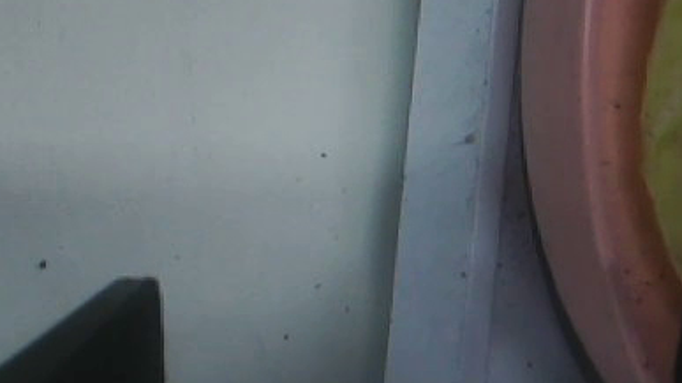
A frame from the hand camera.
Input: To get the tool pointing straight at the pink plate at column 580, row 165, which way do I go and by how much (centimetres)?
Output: right by 3.1 and up by 0.3
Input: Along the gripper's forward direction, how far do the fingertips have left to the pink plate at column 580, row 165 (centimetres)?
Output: 5.0
